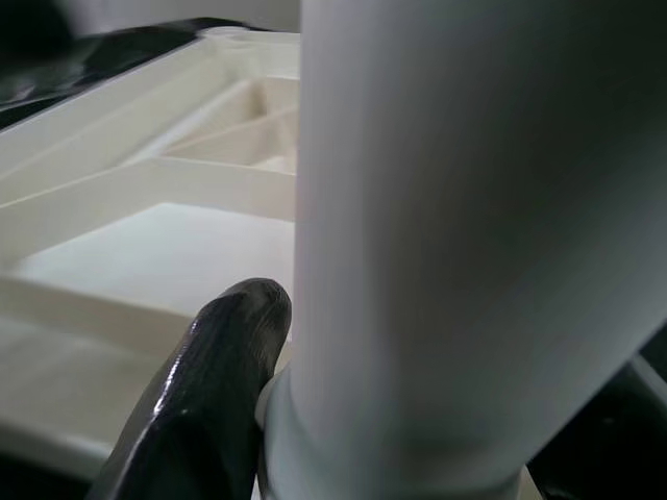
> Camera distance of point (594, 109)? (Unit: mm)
41 mm
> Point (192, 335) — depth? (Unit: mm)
67 mm
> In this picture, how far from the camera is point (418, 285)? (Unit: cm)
5.0 cm
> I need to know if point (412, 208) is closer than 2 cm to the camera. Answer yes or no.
No
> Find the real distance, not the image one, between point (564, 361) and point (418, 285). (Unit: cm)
2.4 cm
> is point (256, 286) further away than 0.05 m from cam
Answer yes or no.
Yes
